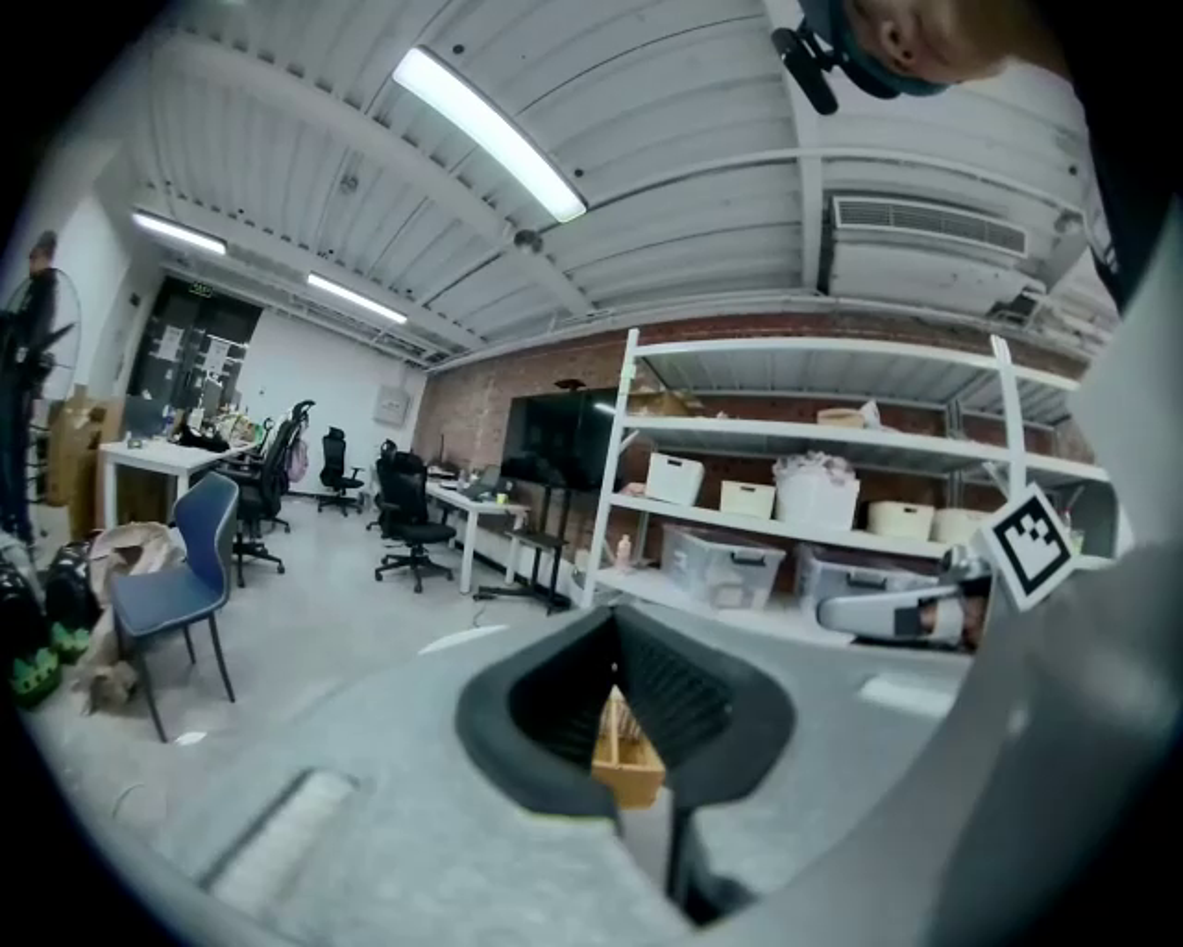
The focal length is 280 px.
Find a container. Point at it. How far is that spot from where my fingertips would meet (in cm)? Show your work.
Where the fingertips would meet: at (623, 600), depth ≈ 11.0 cm
Container: at (736, 498), depth ≈ 118.5 cm
Forward = object depth - fingertip depth = 118.5 - 11.0 = 107.5 cm
Right of the fingertips ≈ 58.7 cm
Down from the fingertips ≈ 6.8 cm
Straight-line distance = √(forward² + right² + down²) = √(107.5² + 58.7² + 6.8²) = 122.7 cm
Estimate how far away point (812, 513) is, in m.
0.943
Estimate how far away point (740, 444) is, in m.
1.488
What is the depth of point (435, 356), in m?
3.937
